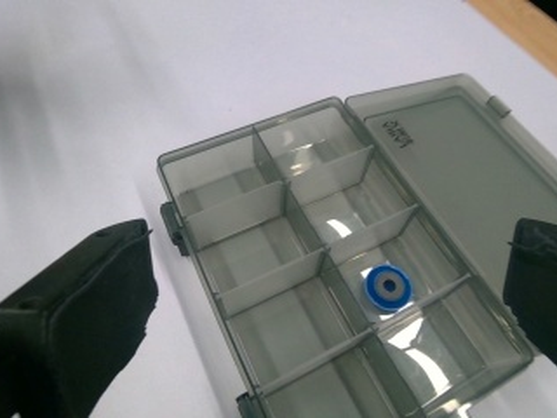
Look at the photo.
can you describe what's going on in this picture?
a see-through grey plastic case with dividers sits open, with its lid folded back to the right. one compartment holds a small round blue thing with a grey center, and the others look empty. dark gripper fingers show at the left and right edges.
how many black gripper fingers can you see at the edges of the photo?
there are two gripper fingers in view.
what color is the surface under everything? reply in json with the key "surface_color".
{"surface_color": "white"}
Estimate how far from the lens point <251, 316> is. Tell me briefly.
8.9 inches.
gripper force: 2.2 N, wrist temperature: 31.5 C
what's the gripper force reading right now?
the gripper force is 2.2 N.
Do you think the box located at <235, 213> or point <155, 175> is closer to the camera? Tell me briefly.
It's the box located at <235, 213>.
